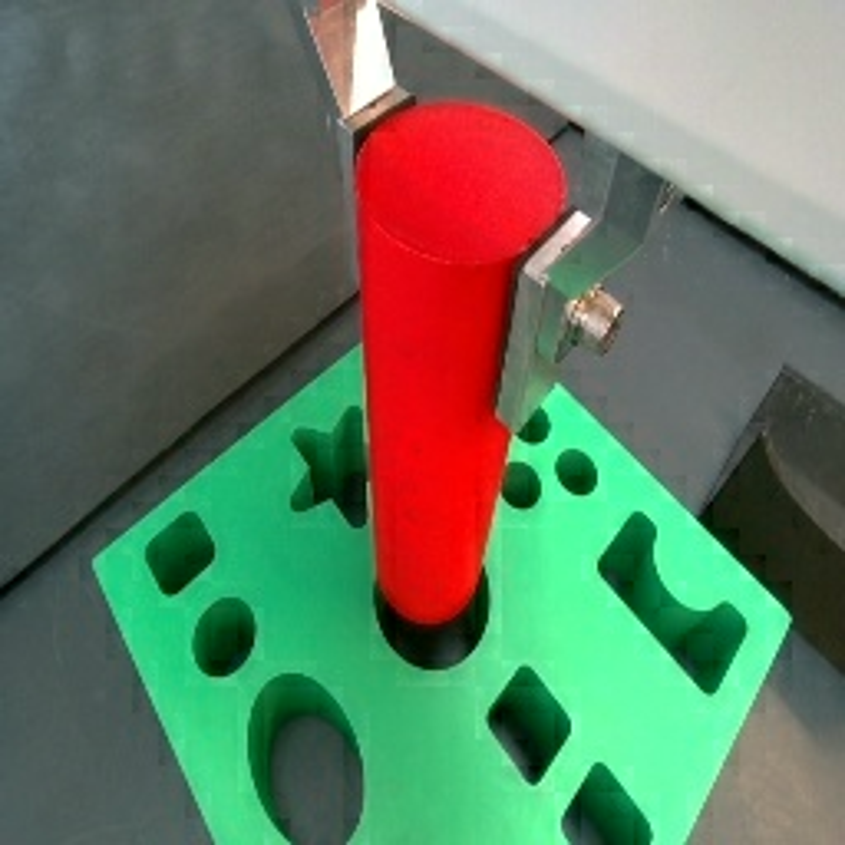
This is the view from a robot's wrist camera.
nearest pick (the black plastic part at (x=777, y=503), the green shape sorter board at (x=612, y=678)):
the green shape sorter board
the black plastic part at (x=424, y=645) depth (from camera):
27.1 cm
